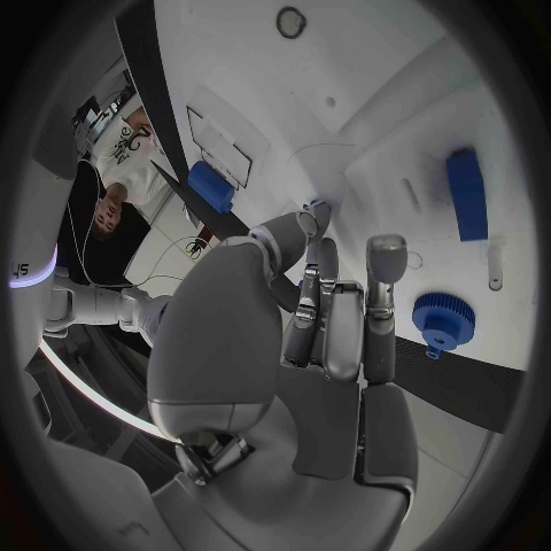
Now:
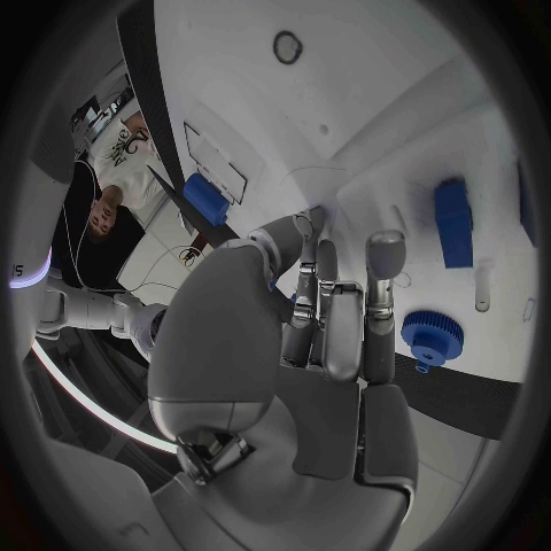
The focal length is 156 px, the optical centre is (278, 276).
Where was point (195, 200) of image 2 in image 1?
[200, 187]
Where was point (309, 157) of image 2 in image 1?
[315, 134]
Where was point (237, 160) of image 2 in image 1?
[241, 141]
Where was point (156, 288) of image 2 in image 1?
[163, 281]
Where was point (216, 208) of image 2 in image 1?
[221, 195]
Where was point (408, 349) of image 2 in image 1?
[418, 334]
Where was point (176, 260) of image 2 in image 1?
[182, 252]
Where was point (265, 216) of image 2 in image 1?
[271, 201]
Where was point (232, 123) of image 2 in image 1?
[235, 105]
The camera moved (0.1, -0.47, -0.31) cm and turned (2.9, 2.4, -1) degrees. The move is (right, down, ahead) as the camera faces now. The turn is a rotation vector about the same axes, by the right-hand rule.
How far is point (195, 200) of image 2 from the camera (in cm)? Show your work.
Match in image 1: (200, 187)
Lens distortion: too large to triangulate
Estimated depth ≈ 17.0 cm
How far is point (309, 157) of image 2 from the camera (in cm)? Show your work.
Match in image 1: (315, 134)
Lens distortion: too large to triangulate
Estimated depth ≈ 8.0 cm
